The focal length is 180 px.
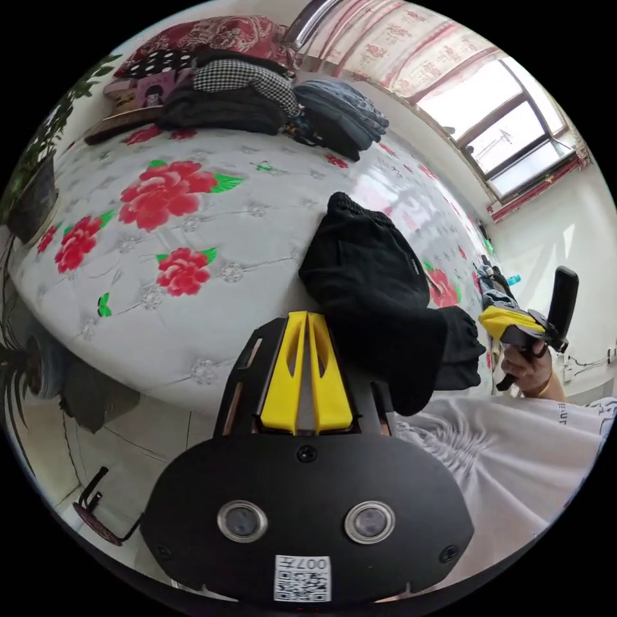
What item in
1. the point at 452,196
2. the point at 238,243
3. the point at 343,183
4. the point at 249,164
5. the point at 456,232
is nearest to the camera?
the point at 238,243

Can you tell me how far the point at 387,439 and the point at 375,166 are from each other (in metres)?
0.889

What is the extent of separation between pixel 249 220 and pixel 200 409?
29.7 centimetres

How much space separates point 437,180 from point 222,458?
2002 millimetres

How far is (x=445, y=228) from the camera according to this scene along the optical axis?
2.311 feet

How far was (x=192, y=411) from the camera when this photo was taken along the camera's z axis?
174 millimetres

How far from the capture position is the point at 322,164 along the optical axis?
0.426 m

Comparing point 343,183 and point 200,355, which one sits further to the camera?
point 343,183

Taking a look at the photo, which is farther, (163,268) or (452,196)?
(452,196)

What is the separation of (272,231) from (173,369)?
260 mm

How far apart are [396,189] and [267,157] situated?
0.526 m

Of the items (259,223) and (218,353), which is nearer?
(218,353)

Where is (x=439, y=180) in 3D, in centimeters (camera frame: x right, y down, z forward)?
(126.4, -129.1, 119.6)

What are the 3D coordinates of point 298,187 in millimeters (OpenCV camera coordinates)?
(-27, -284, 352)

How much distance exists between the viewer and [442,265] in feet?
1.758

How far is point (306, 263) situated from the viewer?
28.8cm

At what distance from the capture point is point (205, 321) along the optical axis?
0.693ft

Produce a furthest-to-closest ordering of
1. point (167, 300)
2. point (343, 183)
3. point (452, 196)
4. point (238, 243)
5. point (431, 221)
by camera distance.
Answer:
point (452, 196) → point (431, 221) → point (343, 183) → point (238, 243) → point (167, 300)

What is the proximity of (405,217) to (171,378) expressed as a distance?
73.0 cm

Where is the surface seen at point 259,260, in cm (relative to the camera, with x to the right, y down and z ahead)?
(-7.8, -8.1, 26.7)

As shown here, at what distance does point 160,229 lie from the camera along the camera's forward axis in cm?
21.1

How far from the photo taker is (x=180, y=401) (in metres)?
0.171

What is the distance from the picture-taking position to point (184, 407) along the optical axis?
172 millimetres
